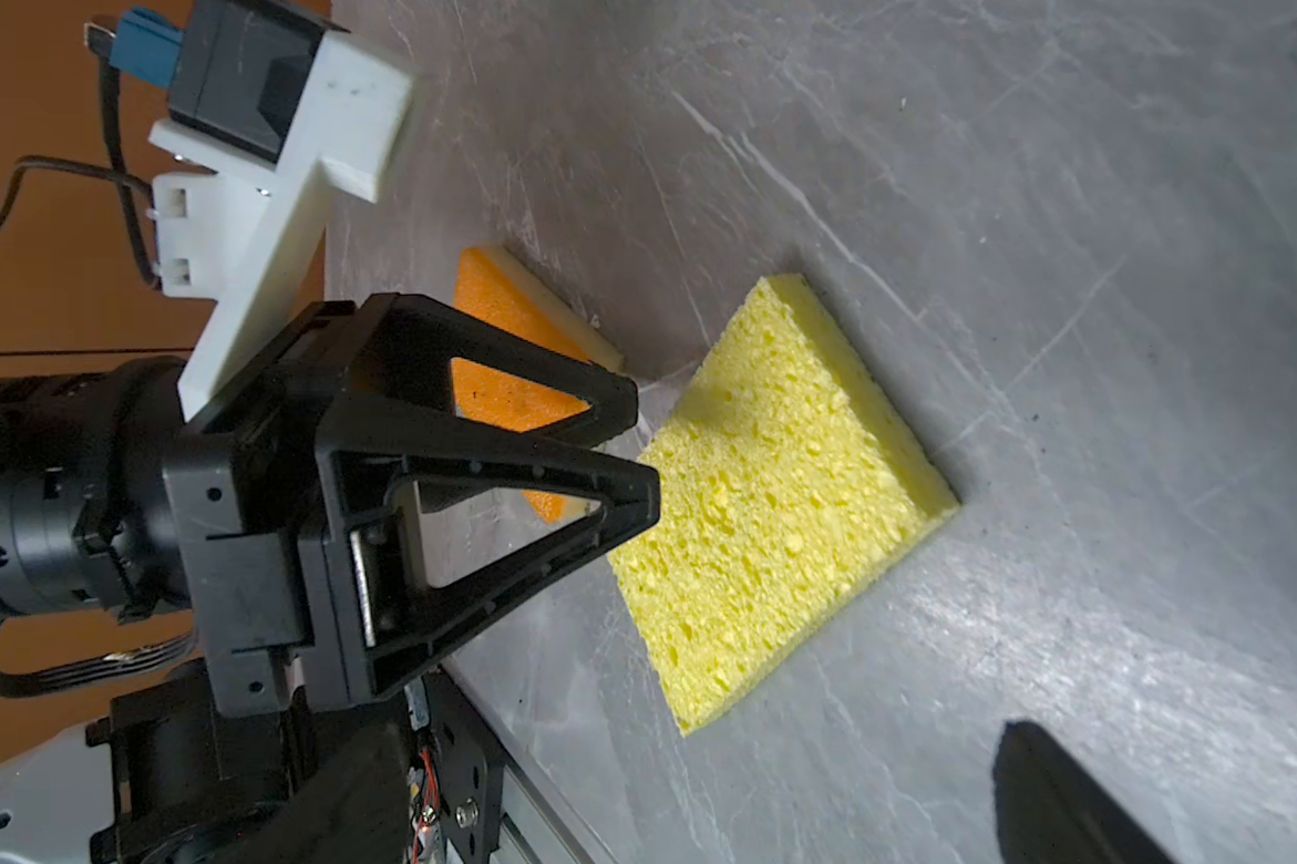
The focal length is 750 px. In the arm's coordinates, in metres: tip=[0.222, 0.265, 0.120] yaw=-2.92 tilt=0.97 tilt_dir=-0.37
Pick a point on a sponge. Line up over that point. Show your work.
Sponge: at (776, 484)
Going straight down, the gripper lands at: (1068, 581)
Gap right in the picture ≈ -0.071 m
Gap up in the picture ≈ 0.012 m
Picture right, in the arm's axes = (cos(yaw), sin(yaw)) = (cos(-2.92), sin(-2.92)) = (-0.976, -0.220)
Picture up, in the arm's axes = (-sin(yaw), cos(yaw)) = (0.220, -0.976)
Move = gap right × picture right + gap up × picture up = -0.071 × (-0.976, -0.220) + 0.012 × (0.220, -0.976) = (0.072, 0.004) m
Goal = tip + move = (0.222, 0.265) + (0.072, 0.004) = (0.294, 0.269) m
Distance to move = √(0.072² + 0.004²) = 0.072 m
Lined up to begin with (within 0.02 m)? 0.072 ≥ 0.02, so no
